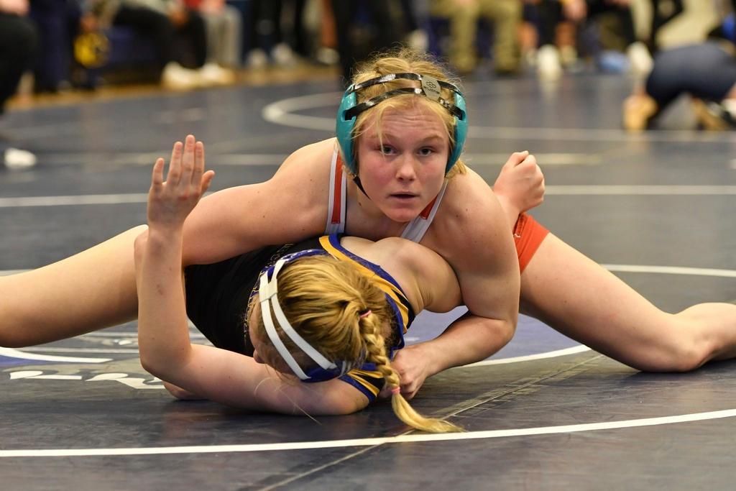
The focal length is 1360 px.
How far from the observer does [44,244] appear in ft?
16.8

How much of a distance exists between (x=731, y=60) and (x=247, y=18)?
31.7 feet

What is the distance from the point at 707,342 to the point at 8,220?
354 centimetres

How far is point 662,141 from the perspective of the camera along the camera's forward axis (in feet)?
28.4

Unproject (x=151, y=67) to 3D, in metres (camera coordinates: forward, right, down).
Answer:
(15.39, -2.45, -2.01)

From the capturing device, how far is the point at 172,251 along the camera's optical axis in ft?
8.54

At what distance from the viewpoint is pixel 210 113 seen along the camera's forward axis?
11414mm

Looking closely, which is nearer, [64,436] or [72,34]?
[64,436]

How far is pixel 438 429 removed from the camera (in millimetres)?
2605

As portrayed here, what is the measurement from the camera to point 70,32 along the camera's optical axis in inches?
510

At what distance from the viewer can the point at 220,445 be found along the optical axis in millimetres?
2543

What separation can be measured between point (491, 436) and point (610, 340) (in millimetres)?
710

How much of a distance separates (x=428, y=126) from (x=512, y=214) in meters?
0.60

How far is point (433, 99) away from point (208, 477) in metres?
0.88

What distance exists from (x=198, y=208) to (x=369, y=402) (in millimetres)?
542

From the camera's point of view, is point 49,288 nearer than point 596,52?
Yes

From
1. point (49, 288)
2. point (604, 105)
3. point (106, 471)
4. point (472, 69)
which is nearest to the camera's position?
point (106, 471)

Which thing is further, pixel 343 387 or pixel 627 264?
pixel 627 264

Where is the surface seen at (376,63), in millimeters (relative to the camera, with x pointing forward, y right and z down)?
(2803, 18, -374)

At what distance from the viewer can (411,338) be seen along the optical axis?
142 inches

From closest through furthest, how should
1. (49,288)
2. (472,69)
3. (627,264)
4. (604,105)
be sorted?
(49,288), (627,264), (604,105), (472,69)

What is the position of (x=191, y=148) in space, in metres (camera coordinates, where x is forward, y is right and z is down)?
(2.47, -0.32, -0.18)

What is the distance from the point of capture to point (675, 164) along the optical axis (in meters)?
7.52
